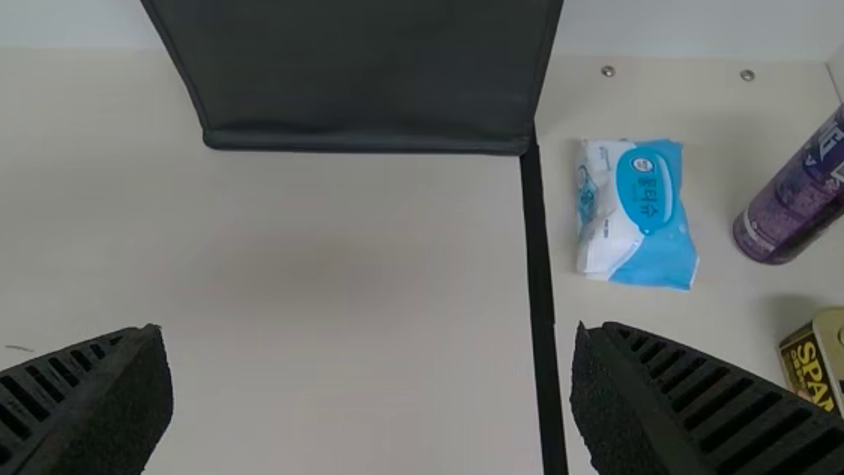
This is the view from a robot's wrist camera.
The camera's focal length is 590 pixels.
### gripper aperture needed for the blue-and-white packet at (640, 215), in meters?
0.088 meters

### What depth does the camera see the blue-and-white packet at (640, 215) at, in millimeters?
It's 449 millimeters away.

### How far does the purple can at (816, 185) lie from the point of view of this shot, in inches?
It's 16.2 inches away.

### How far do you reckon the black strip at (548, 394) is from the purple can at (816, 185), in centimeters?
It's about 23.9 centimeters.

